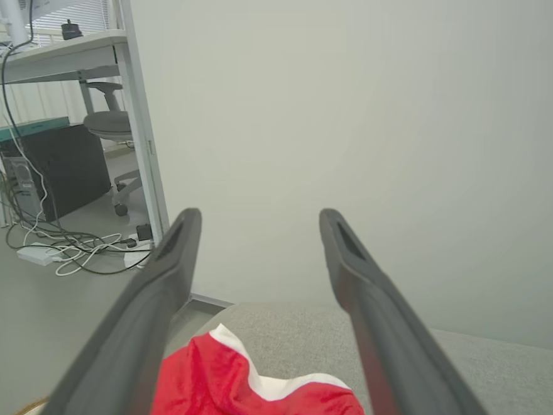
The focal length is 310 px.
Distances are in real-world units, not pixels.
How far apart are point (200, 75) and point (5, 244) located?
4.745 ft

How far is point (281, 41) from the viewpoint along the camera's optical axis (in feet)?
1.72

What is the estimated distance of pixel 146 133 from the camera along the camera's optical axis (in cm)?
72.5

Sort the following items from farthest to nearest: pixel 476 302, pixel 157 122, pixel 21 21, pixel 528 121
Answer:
pixel 21 21 > pixel 157 122 > pixel 476 302 > pixel 528 121

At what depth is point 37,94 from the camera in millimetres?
2147

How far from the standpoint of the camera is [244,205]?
68.8cm

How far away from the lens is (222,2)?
21.09 inches

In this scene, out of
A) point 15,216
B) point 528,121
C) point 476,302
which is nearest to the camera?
point 528,121

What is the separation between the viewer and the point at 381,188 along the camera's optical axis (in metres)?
0.56

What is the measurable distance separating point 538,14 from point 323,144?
346mm

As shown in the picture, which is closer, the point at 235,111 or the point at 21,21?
the point at 235,111

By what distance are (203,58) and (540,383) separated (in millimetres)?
671

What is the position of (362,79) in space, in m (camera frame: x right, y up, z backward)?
(0.143, 0.211, -0.499)

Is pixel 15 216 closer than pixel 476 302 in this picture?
No

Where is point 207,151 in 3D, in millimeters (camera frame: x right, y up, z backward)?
(-153, 123, -671)

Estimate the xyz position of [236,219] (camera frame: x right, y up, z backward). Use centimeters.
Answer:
(-9.2, -2.9, -71.1)

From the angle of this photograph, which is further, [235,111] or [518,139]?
[235,111]

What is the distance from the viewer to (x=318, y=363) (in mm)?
301

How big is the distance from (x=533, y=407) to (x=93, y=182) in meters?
2.00

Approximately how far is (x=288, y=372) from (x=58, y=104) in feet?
9.39

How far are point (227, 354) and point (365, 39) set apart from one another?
482 millimetres

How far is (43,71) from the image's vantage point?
103.4 cm

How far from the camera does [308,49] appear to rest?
51.3 cm
